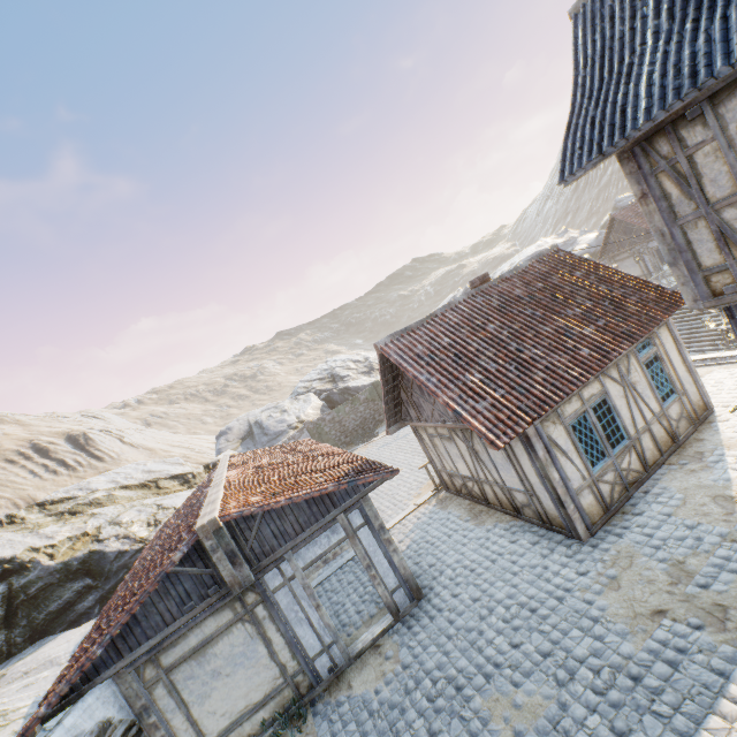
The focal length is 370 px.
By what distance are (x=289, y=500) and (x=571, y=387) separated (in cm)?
686

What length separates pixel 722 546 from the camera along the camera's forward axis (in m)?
6.54

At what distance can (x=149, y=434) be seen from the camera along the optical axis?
53.0 meters

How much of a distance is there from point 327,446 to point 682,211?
13090mm

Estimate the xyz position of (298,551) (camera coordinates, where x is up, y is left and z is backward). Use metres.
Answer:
(-4.09, 1.56, -8.25)

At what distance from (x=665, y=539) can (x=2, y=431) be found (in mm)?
63139

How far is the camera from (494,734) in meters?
5.63

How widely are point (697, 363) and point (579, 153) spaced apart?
11.0m

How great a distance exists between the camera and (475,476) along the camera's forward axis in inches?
437

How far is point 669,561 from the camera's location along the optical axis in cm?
678

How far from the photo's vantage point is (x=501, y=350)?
9.52m

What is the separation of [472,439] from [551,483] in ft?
7.86

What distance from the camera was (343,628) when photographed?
31.3 ft

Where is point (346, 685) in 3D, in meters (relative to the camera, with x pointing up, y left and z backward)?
(-6.75, 0.48, -7.84)

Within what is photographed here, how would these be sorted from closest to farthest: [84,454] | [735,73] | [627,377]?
[735,73] < [627,377] < [84,454]

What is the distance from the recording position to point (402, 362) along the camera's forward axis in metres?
9.66

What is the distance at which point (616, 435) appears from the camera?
29.0 feet

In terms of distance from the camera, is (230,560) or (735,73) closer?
(735,73)

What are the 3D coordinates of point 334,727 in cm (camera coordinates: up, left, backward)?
(-689, 65, -708)

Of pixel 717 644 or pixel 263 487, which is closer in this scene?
pixel 717 644

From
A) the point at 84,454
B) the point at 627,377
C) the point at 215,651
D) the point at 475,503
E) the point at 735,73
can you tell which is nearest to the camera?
the point at 735,73

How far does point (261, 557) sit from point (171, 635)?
2.09m

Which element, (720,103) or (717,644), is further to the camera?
(717,644)
